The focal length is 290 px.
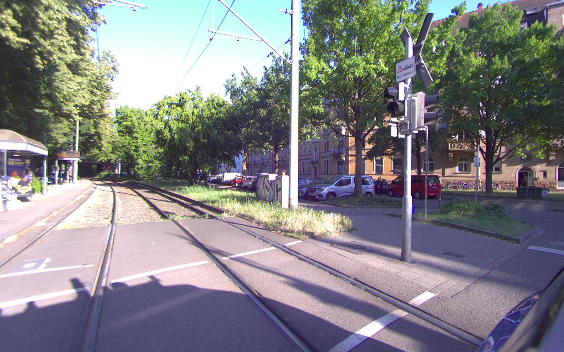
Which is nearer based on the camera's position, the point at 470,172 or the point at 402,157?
the point at 470,172

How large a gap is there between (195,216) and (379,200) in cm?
975

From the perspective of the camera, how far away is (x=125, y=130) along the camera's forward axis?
49211mm

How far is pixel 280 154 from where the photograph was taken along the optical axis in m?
69.2

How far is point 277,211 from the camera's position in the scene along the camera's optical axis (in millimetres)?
9448

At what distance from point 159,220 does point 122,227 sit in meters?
1.49

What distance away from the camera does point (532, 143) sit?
28.0m

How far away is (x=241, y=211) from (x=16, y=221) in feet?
21.2

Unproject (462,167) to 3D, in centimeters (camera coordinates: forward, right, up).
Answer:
(3592, 2274, 58)

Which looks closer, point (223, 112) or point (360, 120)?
point (360, 120)

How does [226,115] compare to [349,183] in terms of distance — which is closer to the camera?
[349,183]

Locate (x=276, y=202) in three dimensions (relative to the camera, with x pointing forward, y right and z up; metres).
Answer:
(10.27, -0.04, -1.02)

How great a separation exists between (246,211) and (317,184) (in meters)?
8.63

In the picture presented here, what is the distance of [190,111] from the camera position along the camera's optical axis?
2631cm

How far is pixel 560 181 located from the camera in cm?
3060

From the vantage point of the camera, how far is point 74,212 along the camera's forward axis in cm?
1195

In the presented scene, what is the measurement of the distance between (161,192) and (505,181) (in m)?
36.5

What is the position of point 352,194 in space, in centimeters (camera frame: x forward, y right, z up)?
(1637, 419, -118)

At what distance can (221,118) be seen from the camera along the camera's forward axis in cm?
2812

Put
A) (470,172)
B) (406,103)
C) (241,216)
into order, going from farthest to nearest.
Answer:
1. (470,172)
2. (241,216)
3. (406,103)

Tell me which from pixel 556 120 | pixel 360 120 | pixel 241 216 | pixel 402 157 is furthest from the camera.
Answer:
pixel 402 157

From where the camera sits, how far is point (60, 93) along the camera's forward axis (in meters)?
14.2

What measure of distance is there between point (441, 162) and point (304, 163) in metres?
26.0
